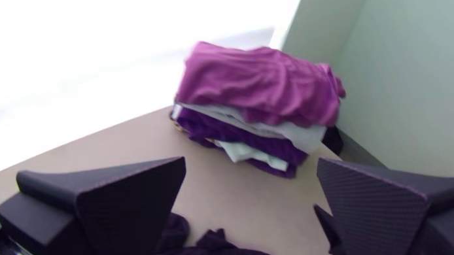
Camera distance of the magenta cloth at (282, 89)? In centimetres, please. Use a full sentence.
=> The magenta cloth at (282, 89) is at a depth of 41.7 cm.
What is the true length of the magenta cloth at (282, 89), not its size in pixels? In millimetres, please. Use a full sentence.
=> At full length, the magenta cloth at (282, 89) measures close to 309 mm.
